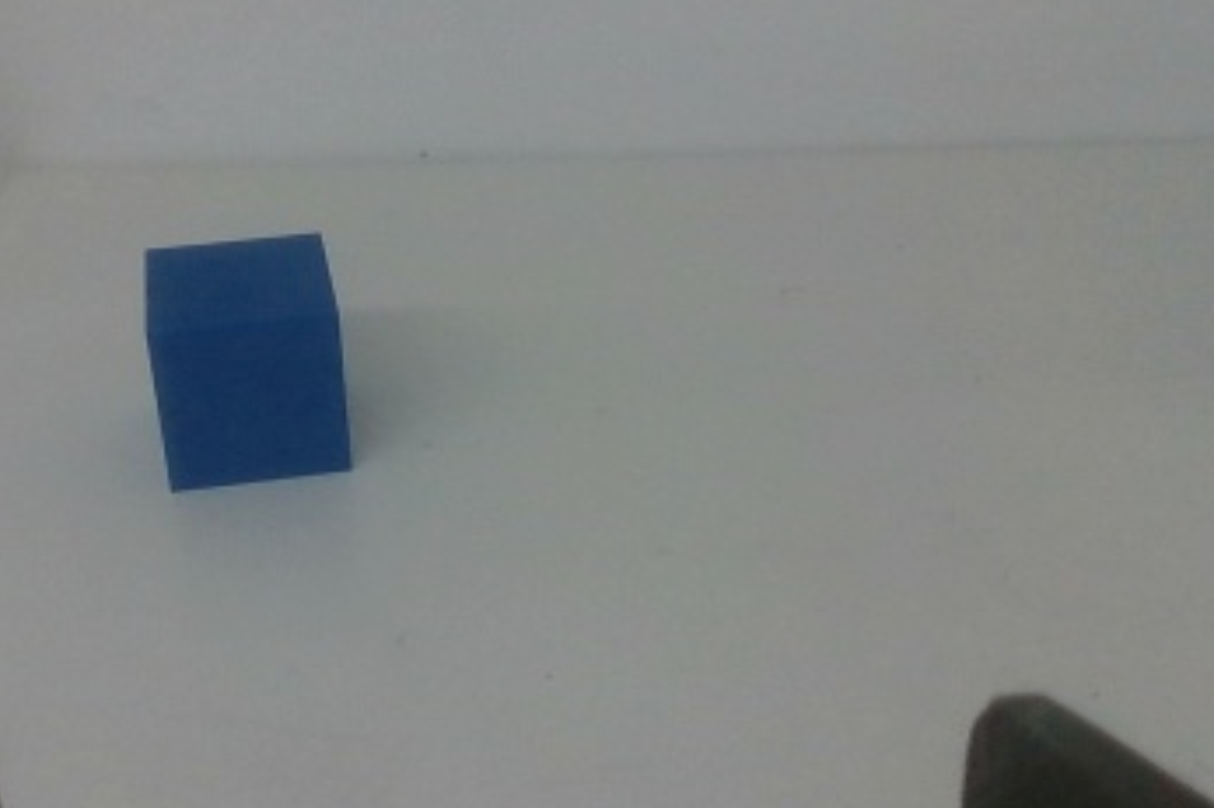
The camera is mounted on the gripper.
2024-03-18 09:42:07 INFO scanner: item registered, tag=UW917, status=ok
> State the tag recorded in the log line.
The tag recorded in the log line is UW917.
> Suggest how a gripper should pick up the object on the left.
Grip two opposite sides evenly
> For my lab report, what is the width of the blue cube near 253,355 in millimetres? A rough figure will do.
Just about 52 mm.
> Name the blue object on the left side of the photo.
A cube-shaped block
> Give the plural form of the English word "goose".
The plural of "goose" is "geese".
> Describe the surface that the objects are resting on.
A plain, pale, flat surface
